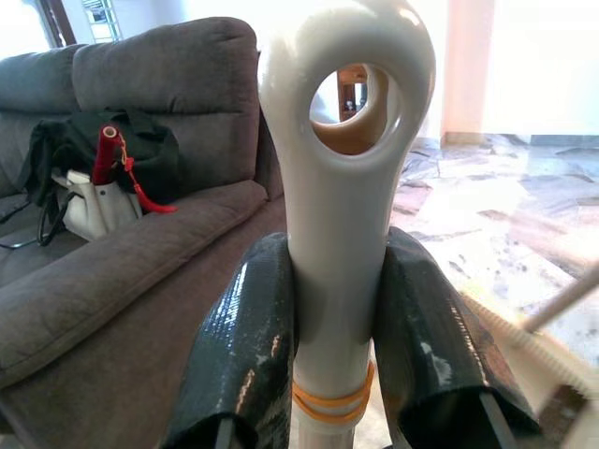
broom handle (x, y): (339, 235)
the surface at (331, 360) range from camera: 9.1 centimetres
